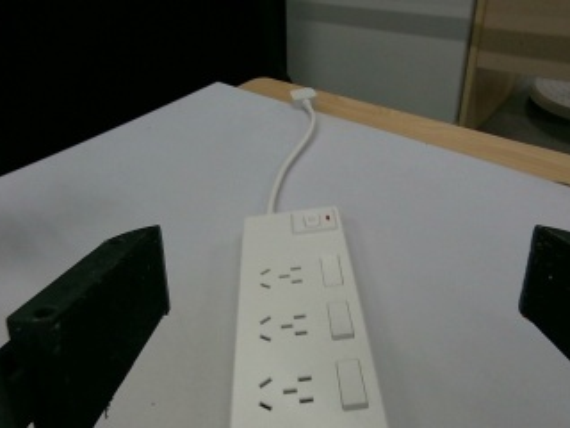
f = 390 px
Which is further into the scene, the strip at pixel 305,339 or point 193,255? Point 193,255
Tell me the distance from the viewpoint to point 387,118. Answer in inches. 22 in
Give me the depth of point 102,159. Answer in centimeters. 52 cm
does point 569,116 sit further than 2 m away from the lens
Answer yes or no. No
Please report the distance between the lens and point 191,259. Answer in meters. 0.35 m
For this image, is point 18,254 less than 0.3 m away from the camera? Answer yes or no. No
